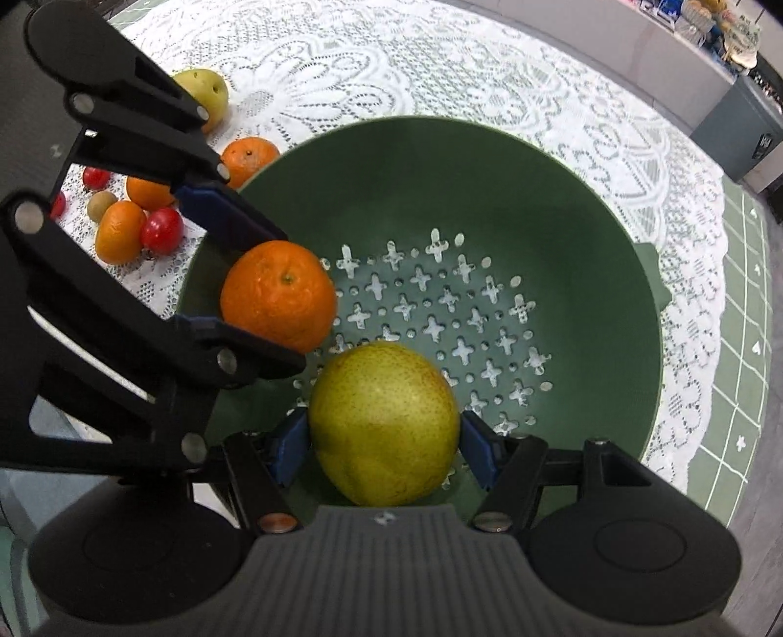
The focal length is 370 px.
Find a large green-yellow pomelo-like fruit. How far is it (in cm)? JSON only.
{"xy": [381, 414], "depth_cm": 11.8}
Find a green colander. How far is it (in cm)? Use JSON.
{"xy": [458, 244], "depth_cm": 21.7}
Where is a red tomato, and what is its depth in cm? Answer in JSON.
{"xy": [164, 229], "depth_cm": 20.0}
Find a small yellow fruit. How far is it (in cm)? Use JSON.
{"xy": [102, 200], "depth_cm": 21.0}
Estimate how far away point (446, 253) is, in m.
0.22
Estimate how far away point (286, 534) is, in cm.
5.0
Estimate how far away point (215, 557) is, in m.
0.04
